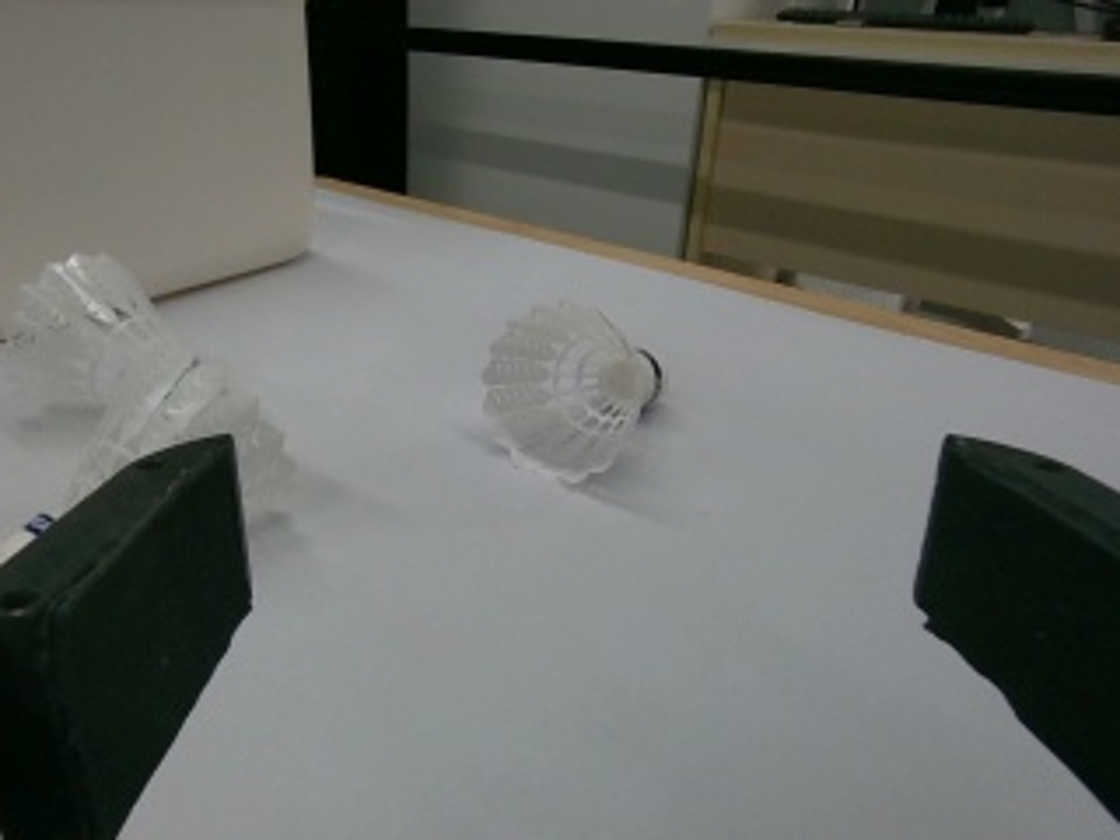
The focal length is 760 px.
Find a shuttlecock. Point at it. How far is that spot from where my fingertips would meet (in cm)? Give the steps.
Where the fingertips would meet: at (573, 463), depth ≈ 11.2 cm
Shuttlecock: at (572, 383), depth ≈ 27.4 cm
Forward = object depth - fingertip depth = 27.4 - 11.2 = 16.2 cm
Right of the fingertips ≈ 1.2 cm
Down from the fingertips ≈ -1.9 cm
Total distance = sqrt(forward^2 + right^2 + down^2) = sqrt(16.2^2 + 1.2^2 + (-1.9)^2) = 16.4 cm
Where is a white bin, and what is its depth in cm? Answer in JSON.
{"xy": [12, 131], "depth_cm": 31.9}
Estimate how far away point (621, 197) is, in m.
1.58
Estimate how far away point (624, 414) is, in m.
0.26
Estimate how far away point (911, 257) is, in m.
1.33
